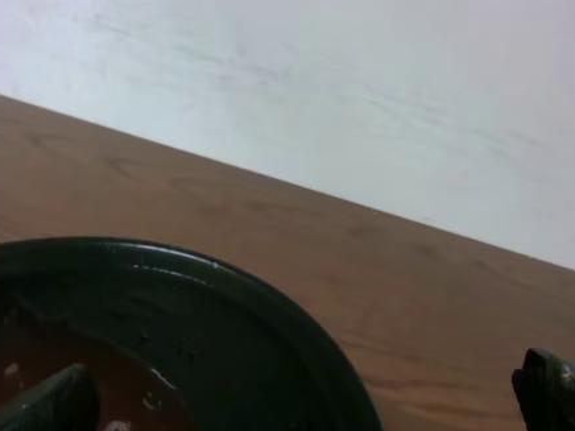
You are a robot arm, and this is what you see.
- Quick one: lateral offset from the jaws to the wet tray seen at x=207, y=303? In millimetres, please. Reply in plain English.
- Lining my fingers up with the wet tray seen at x=207, y=303 takes a sideways move of 75 millimetres to the left.
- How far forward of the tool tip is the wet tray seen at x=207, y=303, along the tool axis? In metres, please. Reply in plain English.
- Ignoring sideways offset, the wet tray seen at x=207, y=303 is ahead of the fingertips along the gripper's pointing direction by 0.229 metres.
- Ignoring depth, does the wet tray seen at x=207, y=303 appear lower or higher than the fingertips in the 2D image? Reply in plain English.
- The wet tray seen at x=207, y=303 is higher in the 2D image.
